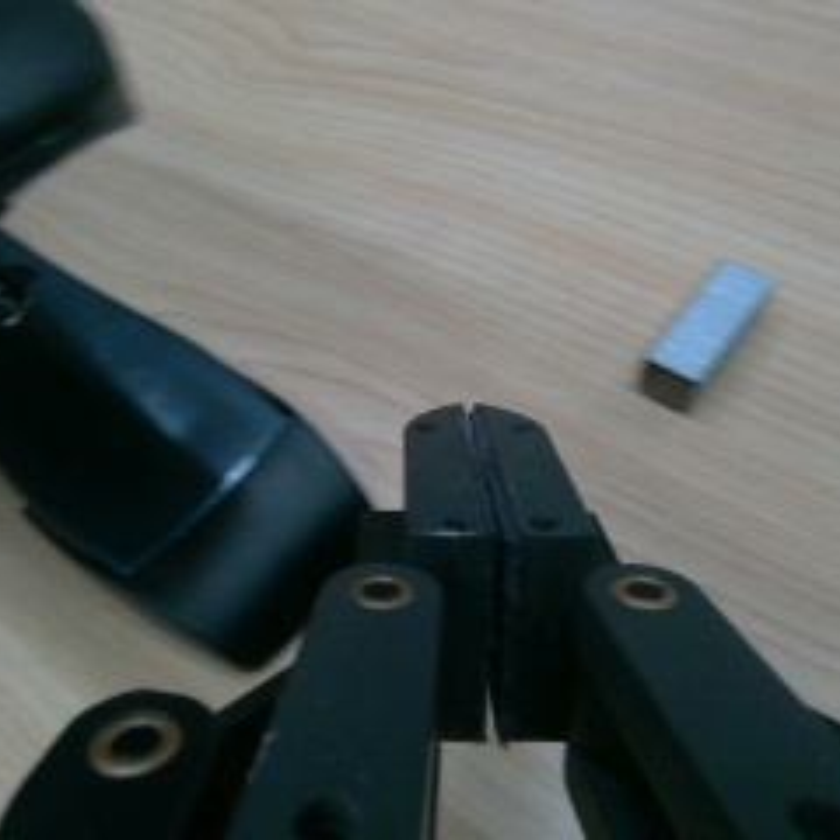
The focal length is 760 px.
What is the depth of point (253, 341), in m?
0.184
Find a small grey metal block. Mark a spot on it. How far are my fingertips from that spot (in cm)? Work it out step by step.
Where the fingertips would meet: pixel (465, 463), depth ≈ 11.2 cm
Small grey metal block: pixel (701, 334), depth ≈ 15.8 cm
Ahead = object depth − fingertip depth = 15.8 − 11.2 = 4.6 cm
Right of the fingertips ≈ 5.3 cm
Down from the fingertips ≈ -2.4 cm
Straight-line distance = √(ahead² + right² + down²) = √(4.6² + 5.3² + (-2.4)²) = 7.4 cm
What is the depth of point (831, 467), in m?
0.148
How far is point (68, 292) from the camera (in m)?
0.180
